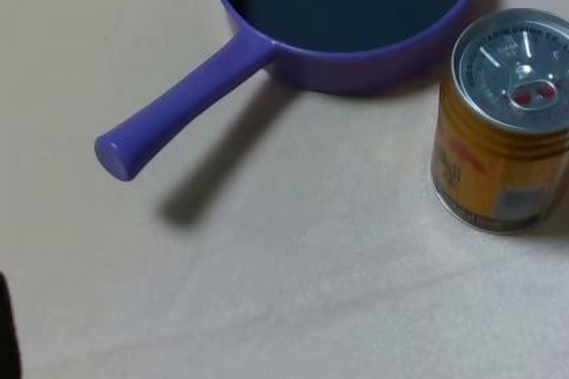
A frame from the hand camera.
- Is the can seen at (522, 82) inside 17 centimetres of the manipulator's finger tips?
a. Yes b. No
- b.
